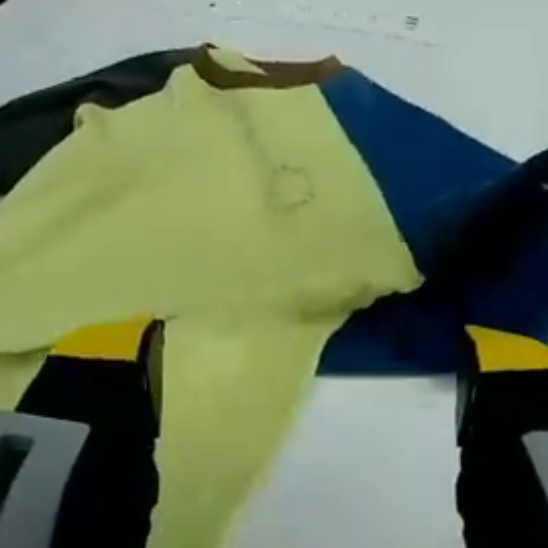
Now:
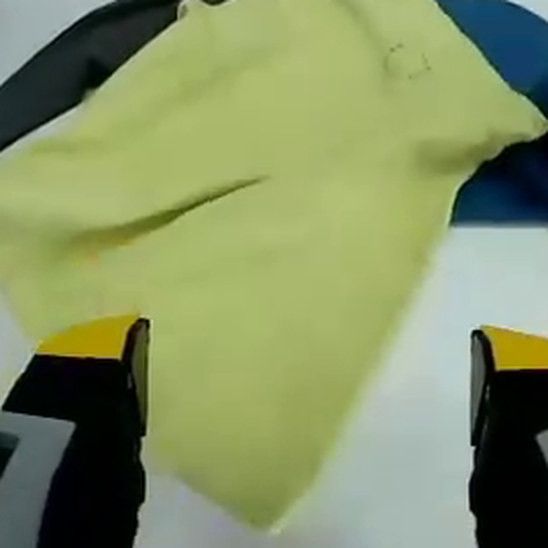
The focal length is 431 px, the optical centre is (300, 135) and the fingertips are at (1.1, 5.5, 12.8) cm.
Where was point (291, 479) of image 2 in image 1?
out of view
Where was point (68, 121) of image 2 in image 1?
out of view
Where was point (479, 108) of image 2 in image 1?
[357, 250]
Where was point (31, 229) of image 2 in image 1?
out of view
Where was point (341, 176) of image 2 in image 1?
[214, 319]
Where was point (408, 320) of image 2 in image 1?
[270, 475]
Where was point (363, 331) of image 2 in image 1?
[228, 477]
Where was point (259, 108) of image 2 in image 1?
[143, 237]
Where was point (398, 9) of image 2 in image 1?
[289, 122]
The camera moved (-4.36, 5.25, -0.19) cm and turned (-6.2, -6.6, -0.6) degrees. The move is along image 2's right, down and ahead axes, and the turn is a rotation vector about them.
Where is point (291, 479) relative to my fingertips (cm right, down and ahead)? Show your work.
In image 1: out of view, so can't triangulate
Depth by eye ≈ 13.3 cm
Right of the camera ≈ -0.4 cm
Down from the camera ≈ 14.0 cm
From the fingertips = (right, down, depth) - fingertips = (-0.4, 14.0, 13.3) - (1.1, 5.5, 12.8) = (-1.5, 8.5, 0.5) cm
Between the fingers? no
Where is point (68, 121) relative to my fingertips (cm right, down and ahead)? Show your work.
In image 1: out of view, so can't triangulate
Depth by eye ≈ 30.0 cm
Right of the camera ≈ -18.1 cm
Down from the camera ≈ -1.1 cm
From the fingertips = (right, down, depth) - fingertips = (-18.1, -1.1, 30.0) - (1.1, 5.5, 12.8) = (-19.2, -6.6, 17.2) cm
Between the fingers? no
